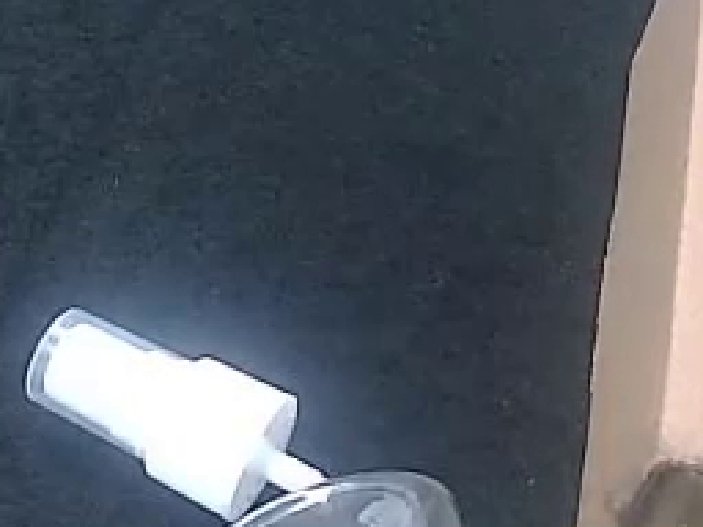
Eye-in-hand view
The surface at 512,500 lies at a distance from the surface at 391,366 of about 37 millimetres.
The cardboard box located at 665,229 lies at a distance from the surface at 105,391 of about 101 millimetres.
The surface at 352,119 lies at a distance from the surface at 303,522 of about 137 millimetres.
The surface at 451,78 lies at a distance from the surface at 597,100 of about 36 millimetres.
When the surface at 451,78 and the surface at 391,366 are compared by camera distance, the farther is the surface at 451,78.
